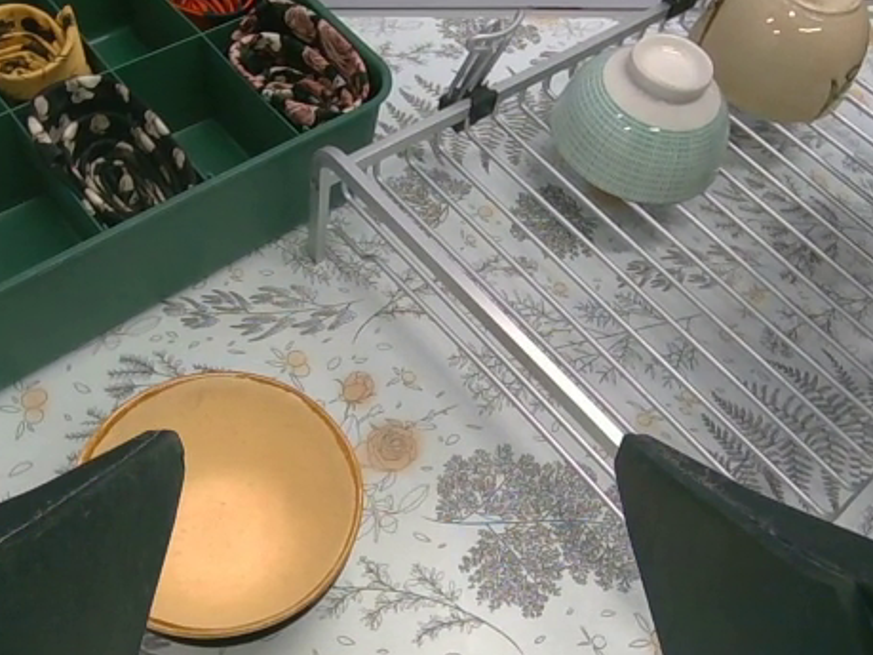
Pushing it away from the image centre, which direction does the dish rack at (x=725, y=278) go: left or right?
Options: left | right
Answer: right
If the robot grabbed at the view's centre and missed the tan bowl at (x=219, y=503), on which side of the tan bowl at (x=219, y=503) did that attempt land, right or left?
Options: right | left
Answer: right
